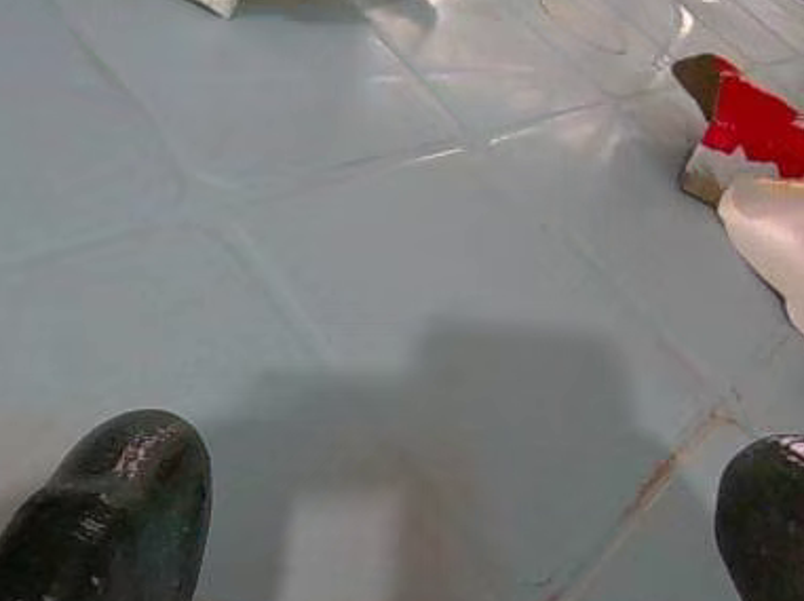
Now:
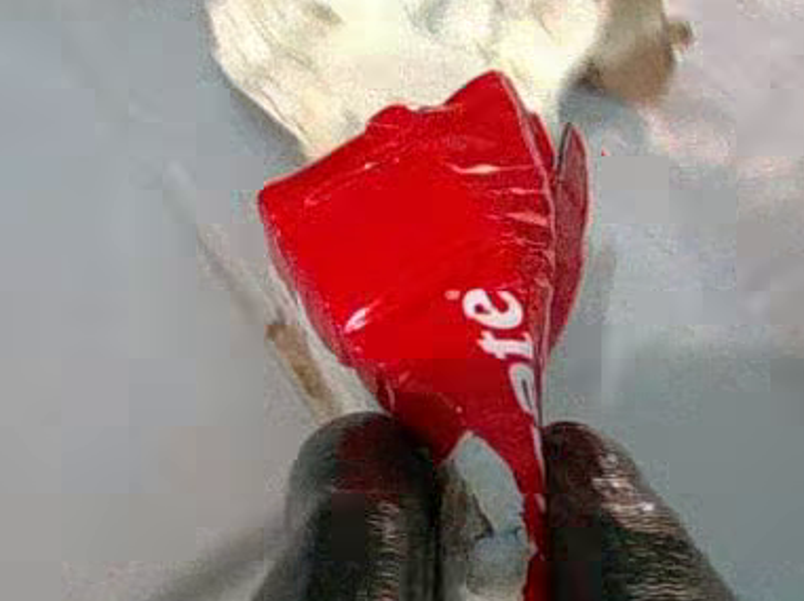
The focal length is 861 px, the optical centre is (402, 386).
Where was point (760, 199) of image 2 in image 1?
[525, 81]
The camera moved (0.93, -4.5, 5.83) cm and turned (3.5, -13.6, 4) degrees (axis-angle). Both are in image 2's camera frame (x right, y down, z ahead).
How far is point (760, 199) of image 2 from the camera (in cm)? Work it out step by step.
Same point in image 1: (525, 81)
Lens distortion: small
Without the rotation = (525, 81) rotated by (-3.5, 13.6, -4) degrees = (719, 107)
Shift in y = 107 - 199 = -92 px
Pixels from centre = 107 - 386 = -279 px
Depth = (focal length · move down - pixels from centre · move ahead) / shift = (861 · (-4.5) - (-279) · 5.83) / (-92) = (-3874.5 - (-1626.57)) / (-92) = -2247.93 / (-92) = 24.4 cm
